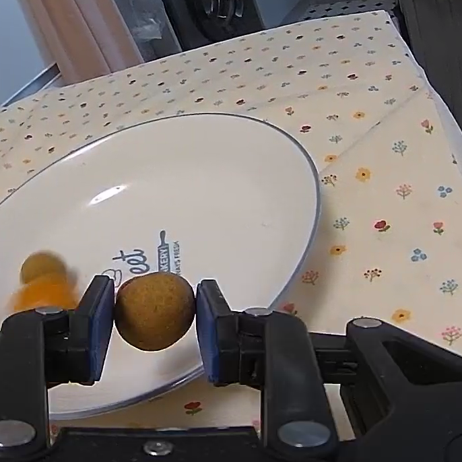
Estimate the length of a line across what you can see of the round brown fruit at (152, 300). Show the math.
Physical size ≈ 2.1 cm
Endpoints: (148, 273), (161, 350)
Apparent size = sqrt((161 - 148)^2 + (350 - 273)^2) = 78 px
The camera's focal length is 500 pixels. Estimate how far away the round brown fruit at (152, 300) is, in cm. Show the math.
Depth = focal length * physical size / apparent size = 500 * 2.1 / 78 = 13.5 cm
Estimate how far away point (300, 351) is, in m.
0.081
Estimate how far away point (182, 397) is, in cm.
18.6
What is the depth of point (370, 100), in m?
0.315
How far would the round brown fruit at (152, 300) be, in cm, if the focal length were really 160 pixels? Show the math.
Depth = focal length * physical size / apparent size = 160 * 2.1 / 78 = 4.3 cm
